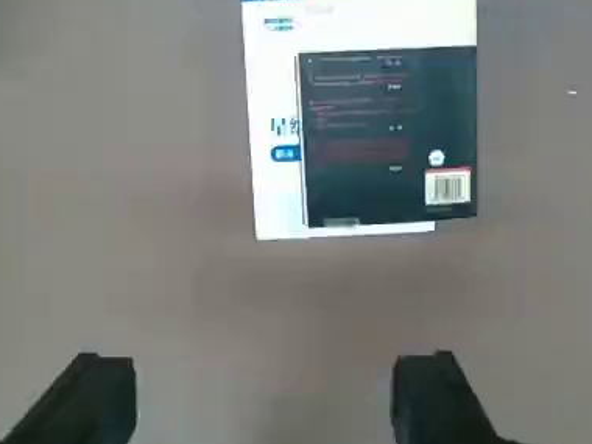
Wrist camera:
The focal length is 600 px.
Comparing how far the spot at pixel (217, 376) and the spot at pixel (455, 212) are from the camera, the farther is the spot at pixel (217, 376).
The real-world distance between the spot at pixel (16, 279) and the spot at pixel (455, 212) is approximately 46.1cm.
The camera sees the spot at pixel (268, 167) at a depth of 56.8cm.
Checking the spot at pixel (312, 426) against the spot at pixel (303, 45), the one with less depth is the spot at pixel (303, 45).
Along the camera's viewing axis, the spot at pixel (475, 112) is 55.2cm out.
From where the picture was taken, the spot at pixel (16, 279) is about 64.8cm away.
